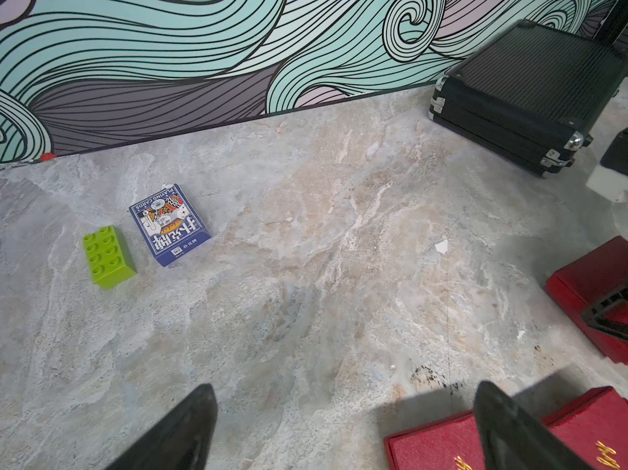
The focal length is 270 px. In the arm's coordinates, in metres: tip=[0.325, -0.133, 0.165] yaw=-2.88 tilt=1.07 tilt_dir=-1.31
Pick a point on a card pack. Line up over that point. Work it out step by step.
Card pack: pixel (170, 225)
Where the gripper would land: (344, 417)
Offset right in the image ~ -0.204 m
Offset up in the image ~ 0.178 m
Image right, in the arm's axes = (cos(yaw), sin(yaw)) = (cos(-2.88), sin(-2.88)) = (-0.966, -0.259)
Image up, in the arm's axes = (-sin(yaw), cos(yaw)) = (0.259, -0.966)
Move = offset right * image right + offset up * image up = -0.204 * (-0.966, -0.259) + 0.178 * (0.259, -0.966) = (0.243, -0.119) m
Target = tip + move = (0.325, -0.133) + (0.243, -0.119) = (0.568, -0.252) m
Distance to move = sqrt(0.243**2 + (-0.119)**2) = 0.271 m
Lined up to begin with (within 0.02 m)? 0.271 >= 0.02, so no
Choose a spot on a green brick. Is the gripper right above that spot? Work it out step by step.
Green brick: pixel (107, 257)
Where the gripper would land: (344, 417)
Offset right in the image ~ -0.258 m
Offset up in the image ~ 0.137 m
Image right, in the arm's axes = (cos(yaw), sin(yaw)) = (cos(-2.88), sin(-2.88)) = (-0.966, -0.259)
Image up, in the arm's axes = (-sin(yaw), cos(yaw)) = (0.259, -0.966)
Move = offset right * image right + offset up * image up = -0.258 * (-0.966, -0.259) + 0.137 * (0.259, -0.966) = (0.285, -0.066) m
Target = tip + move = (0.325, -0.133) + (0.285, -0.066) = (0.610, -0.199) m
Distance to move = sqrt(0.285**2 + (-0.066)**2) = 0.293 m
Lined up (within 0.02 m)? 0.293 >= 0.02, so no
